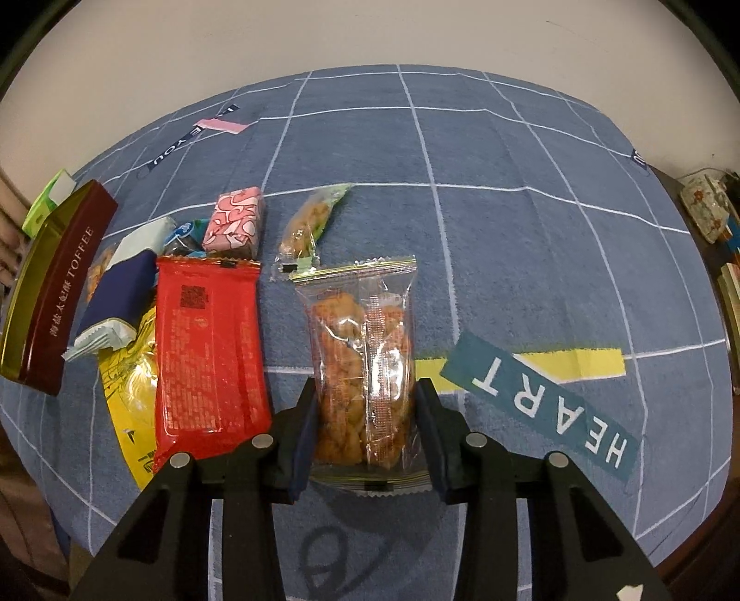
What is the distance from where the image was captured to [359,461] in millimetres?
101

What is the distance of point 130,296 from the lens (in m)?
0.12

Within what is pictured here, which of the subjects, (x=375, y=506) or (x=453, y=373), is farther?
(x=453, y=373)

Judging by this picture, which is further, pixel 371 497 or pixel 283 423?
pixel 371 497

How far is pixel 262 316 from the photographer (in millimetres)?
149

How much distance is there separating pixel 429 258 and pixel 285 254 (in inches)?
3.15

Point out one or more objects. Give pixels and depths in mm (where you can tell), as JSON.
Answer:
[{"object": "pink packet", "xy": [234, 224], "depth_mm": 148}, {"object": "red packet", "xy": [208, 352]}, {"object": "yellow packet", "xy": [132, 398], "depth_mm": 100}, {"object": "small green-tipped packet", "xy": [305, 227], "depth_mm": 153}, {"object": "blue grid tablecloth", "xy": [532, 259], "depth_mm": 152}]

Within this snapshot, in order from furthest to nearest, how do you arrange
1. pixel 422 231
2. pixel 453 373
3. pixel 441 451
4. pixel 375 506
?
pixel 422 231
pixel 453 373
pixel 375 506
pixel 441 451

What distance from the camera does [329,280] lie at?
0.12 meters

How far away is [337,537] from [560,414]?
12.4cm

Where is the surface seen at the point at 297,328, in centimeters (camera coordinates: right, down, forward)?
(-3.7, 0.7, 14.5)

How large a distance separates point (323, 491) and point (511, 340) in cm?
11.8

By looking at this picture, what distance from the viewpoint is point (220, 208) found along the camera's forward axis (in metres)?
0.15

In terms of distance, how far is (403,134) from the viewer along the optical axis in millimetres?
208

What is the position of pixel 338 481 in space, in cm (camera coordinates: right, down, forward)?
(-1.2, 6.8, 10.2)

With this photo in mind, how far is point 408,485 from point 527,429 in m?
0.06

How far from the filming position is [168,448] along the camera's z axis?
8.8 centimetres

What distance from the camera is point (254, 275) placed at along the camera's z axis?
14.7 cm
